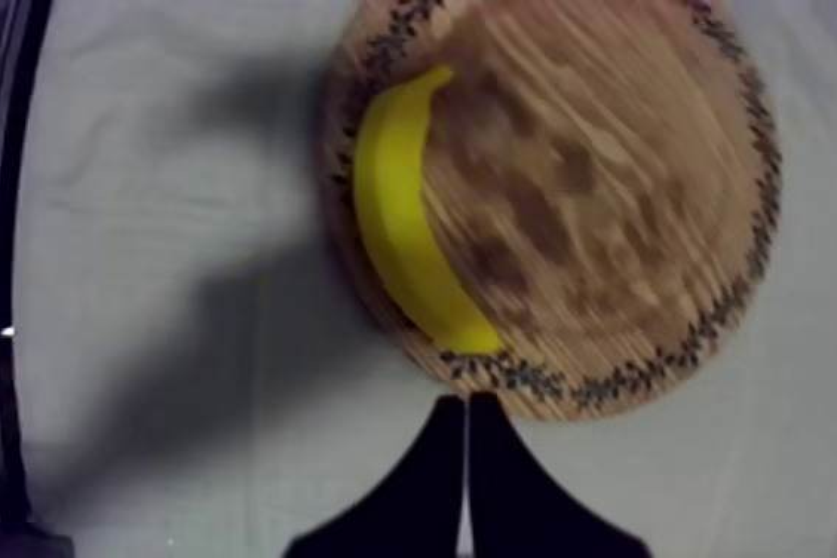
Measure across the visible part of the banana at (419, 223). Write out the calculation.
True size ≈ 12.6 cm
Opposite edges: (394, 88), (443, 349)
Apparent size = √((443 − 394)² + (349 − 88)²) = 266 px
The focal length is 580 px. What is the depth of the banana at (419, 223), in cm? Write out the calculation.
Depth = focal length × true size ÷ apparent size = 580 × 12.6 ÷ 266 = 27.5 cm
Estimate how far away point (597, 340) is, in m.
0.33
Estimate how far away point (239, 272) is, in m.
0.27
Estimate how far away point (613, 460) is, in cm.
35.2
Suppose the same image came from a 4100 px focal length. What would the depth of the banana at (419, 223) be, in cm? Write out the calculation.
Depth = focal length × true size ÷ apparent size = 4100 × 12.6 ÷ 266 = 194.2 cm
